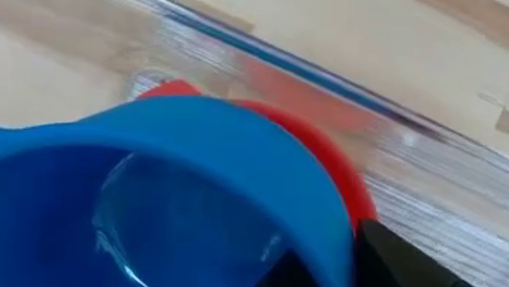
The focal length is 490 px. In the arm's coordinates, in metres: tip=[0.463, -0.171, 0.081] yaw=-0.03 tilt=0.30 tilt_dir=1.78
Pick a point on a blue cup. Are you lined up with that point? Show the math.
Blue cup: pixel (100, 226)
Going straight down, the gripper lands at: (339, 196)
Offset right in the image ≈ -0.063 m
Offset up in the image ≈ 0.000 m
Image right, in the arm's axes = (cos(yaw), sin(yaw)) = (cos(-0.03), sin(-0.03)) = (1.000, -0.030)
Image up, in the arm's axes = (-sin(yaw), cos(yaw)) = (0.030, 1.000)
Move = offset right × image right + offset up × image up = -0.063 × (1.000, -0.030) + 0.000 × (0.030, 1.000) = (-0.063, 0.002) m
Goal = tip + move = (0.463, -0.171) + (-0.063, 0.002) = (0.400, -0.169) m
Distance to move = √((-0.063)² + 0.002²) = 0.063 m
Lined up (within 0.02 m)? 0.063 ≥ 0.02, so no
